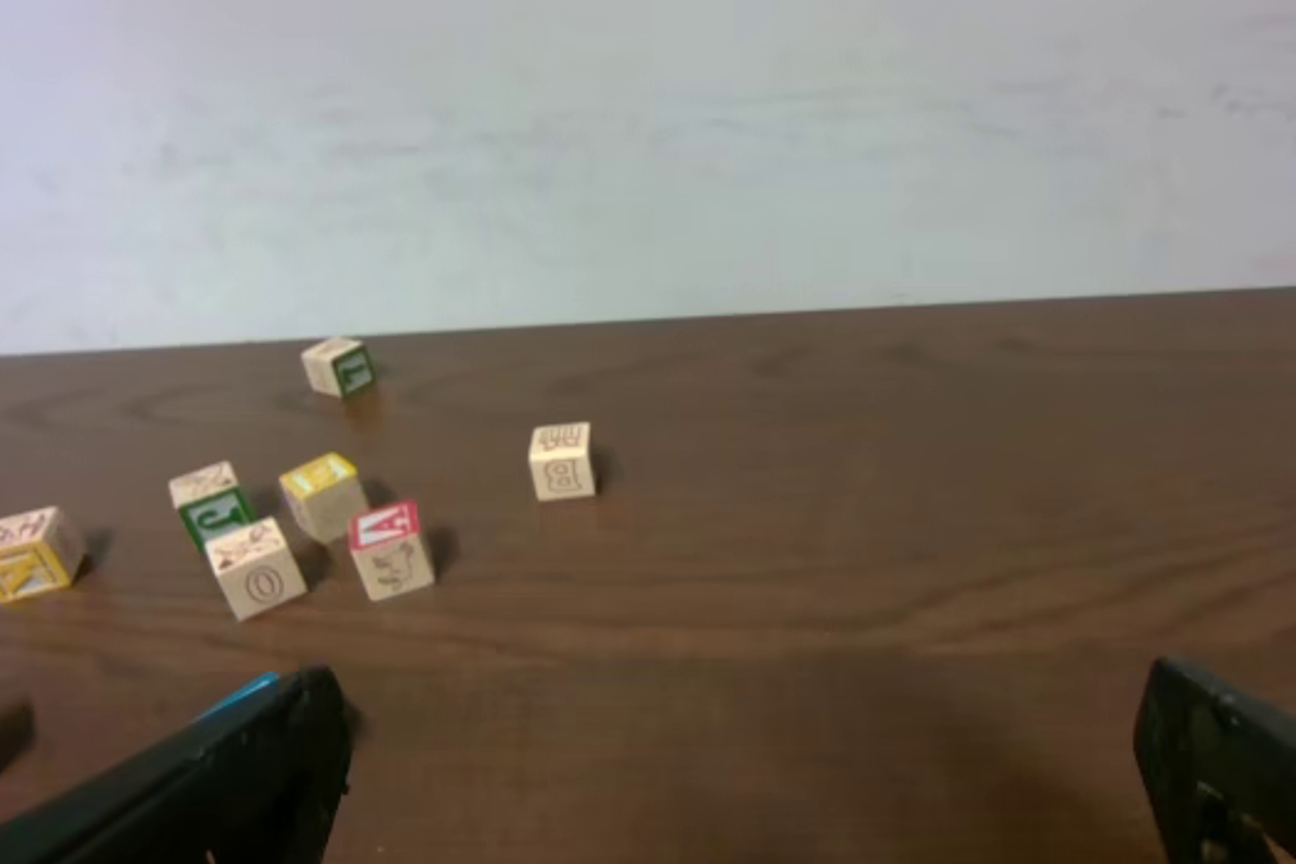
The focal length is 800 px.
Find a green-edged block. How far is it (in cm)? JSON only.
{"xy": [220, 514], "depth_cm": 40.1}
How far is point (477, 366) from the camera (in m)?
0.57
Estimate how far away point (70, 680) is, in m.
0.33
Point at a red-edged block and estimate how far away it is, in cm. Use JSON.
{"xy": [391, 522], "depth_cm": 36.4}
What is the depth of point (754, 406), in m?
0.49
